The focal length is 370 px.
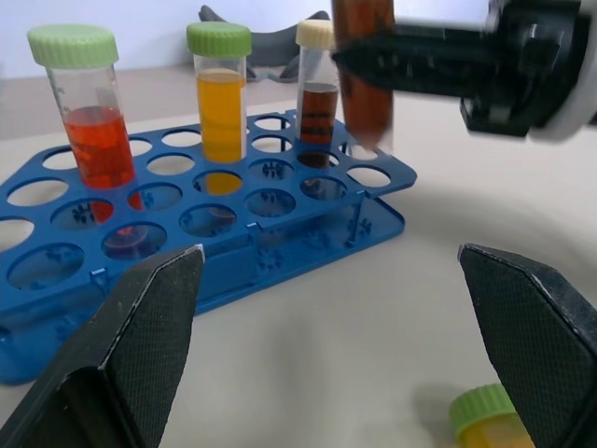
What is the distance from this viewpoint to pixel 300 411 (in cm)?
15.3

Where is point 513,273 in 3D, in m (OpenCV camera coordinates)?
(0.044, 0.010, 0.076)

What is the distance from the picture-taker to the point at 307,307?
199mm

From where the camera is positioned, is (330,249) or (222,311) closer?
(222,311)

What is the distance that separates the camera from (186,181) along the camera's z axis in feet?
0.692

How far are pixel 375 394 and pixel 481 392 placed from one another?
43mm

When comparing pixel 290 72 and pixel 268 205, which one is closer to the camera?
pixel 268 205

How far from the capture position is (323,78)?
238mm

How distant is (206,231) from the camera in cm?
18.9

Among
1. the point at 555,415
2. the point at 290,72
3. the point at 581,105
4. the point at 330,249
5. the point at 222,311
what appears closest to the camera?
the point at 555,415

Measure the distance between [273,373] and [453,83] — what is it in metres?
0.152

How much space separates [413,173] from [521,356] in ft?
0.589

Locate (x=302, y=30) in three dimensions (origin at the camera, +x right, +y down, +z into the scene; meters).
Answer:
(0.003, -0.118, 0.221)

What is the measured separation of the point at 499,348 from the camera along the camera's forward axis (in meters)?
0.081

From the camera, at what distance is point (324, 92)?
0.242 meters

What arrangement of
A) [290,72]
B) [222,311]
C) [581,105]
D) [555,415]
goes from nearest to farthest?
[555,415] → [581,105] → [222,311] → [290,72]

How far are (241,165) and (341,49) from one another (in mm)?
92

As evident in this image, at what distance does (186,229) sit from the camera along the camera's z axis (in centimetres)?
19.0

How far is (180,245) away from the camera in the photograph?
0.550 feet

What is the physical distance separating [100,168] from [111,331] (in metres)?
0.161

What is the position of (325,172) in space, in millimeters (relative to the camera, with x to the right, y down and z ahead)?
(17, -34, 233)

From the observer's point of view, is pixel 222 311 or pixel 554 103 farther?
pixel 222 311

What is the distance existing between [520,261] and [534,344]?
17 millimetres
